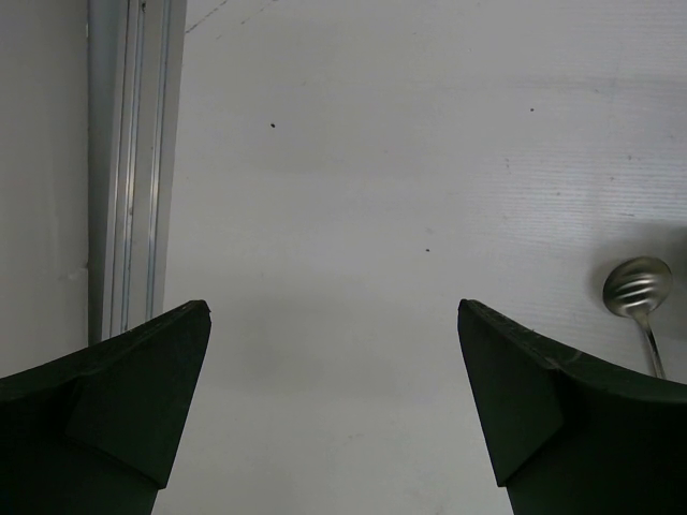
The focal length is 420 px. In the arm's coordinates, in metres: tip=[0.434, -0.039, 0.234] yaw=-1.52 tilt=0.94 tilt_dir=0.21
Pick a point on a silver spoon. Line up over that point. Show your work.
Silver spoon: at (638, 287)
Where the gripper would land: (392, 290)
Gap right in the picture ≈ 0.180 m
Gap up in the picture ≈ 0.003 m
Picture right, in the arm's axes = (cos(yaw), sin(yaw)) = (cos(-1.52), sin(-1.52)) = (0.051, -0.999)
Picture up, in the arm's axes = (-sin(yaw), cos(yaw)) = (0.999, 0.051)
Move = gap right × picture right + gap up × picture up = 0.180 × (0.051, -0.999) + 0.003 × (0.999, 0.051) = (0.012, -0.180) m
Target = tip + move = (0.434, -0.039) + (0.012, -0.180) = (0.446, -0.219) m
Length of the move = √(0.012² + (-0.180)²) = 0.180 m
Already lined up (within 0.02 m)? 0.180 ≥ 0.02, so no
